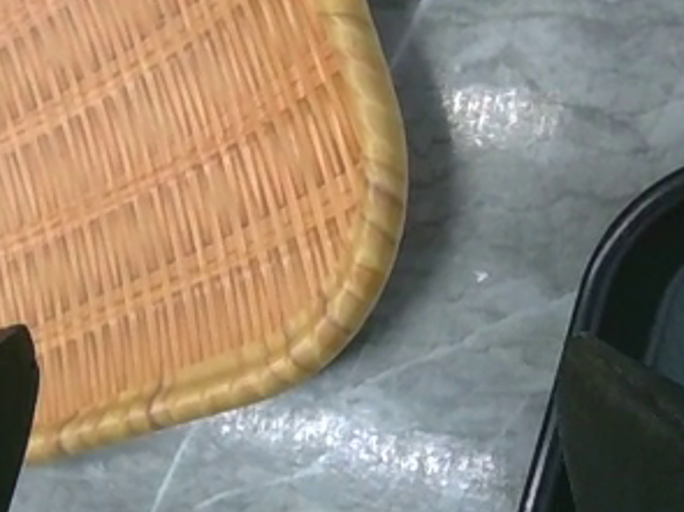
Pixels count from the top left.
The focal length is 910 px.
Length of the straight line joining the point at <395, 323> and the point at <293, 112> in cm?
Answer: 6
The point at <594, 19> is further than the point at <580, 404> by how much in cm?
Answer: 8
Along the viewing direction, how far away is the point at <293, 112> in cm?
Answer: 23
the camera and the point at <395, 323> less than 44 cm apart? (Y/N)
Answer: Y
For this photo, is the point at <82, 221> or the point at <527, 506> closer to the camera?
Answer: point at <527, 506>
